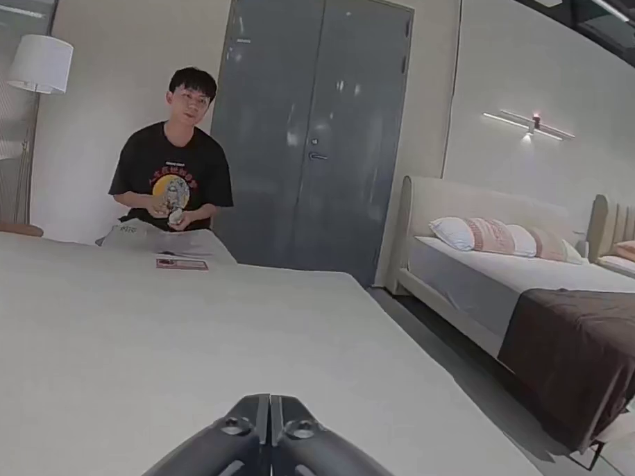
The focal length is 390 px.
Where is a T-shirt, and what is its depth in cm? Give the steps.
Position in the image: (191, 175)
Edges: (121, 152), (229, 181)
Size in the image = sqrt((229 - 121)^2 + (181 - 152)^2) = 112 px
Actual size: about 49.0 cm
Distance from the camera = focal length * actual size / size in the image = 390 * 49.0 / 112 = 170.6 cm
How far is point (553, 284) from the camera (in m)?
1.72
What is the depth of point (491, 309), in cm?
179.5
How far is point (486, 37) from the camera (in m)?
2.91
